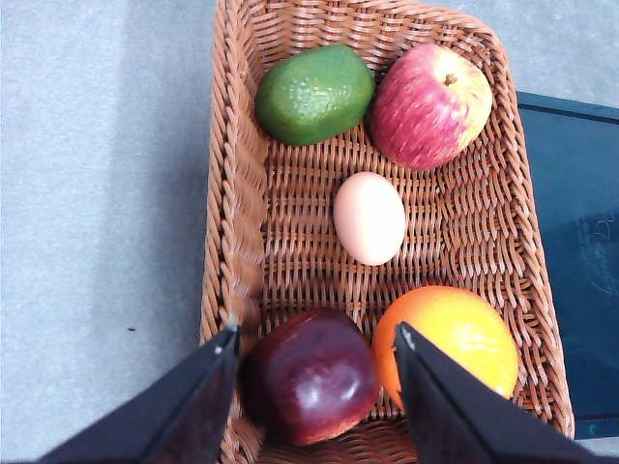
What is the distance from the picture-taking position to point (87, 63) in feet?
0.948

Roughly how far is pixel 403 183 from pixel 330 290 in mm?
98

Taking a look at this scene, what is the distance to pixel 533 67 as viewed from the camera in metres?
0.403

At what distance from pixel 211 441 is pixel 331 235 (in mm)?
197

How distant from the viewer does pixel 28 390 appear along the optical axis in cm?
22.9

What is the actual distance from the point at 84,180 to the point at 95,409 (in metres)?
0.132

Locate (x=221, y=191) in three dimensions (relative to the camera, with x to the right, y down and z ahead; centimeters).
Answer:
(-5.1, -2.0, 22.3)

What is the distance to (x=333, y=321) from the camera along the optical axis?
0.218 meters

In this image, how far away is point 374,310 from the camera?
28.6 cm

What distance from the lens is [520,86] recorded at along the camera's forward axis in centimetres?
39.1

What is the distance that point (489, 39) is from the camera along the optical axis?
30.5 cm

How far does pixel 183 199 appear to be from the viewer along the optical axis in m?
0.280

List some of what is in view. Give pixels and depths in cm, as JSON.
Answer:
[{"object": "orange", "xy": [447, 338], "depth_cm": 22.7}, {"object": "basket", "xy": [233, 193], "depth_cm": 22.2}, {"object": "egg", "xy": [369, 217], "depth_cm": 25.7}, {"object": "red-yellow apple", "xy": [430, 107], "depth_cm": 25.7}, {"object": "green fruit", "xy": [314, 94], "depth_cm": 25.4}, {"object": "dark red apple", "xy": [309, 378], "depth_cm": 20.1}]

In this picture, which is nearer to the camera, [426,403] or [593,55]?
[426,403]

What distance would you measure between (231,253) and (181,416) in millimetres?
135

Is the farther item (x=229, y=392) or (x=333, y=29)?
(x=333, y=29)

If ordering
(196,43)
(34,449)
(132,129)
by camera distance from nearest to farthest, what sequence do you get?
(34,449) < (132,129) < (196,43)

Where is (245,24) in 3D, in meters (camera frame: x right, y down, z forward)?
(-0.046, -0.125, 0.266)
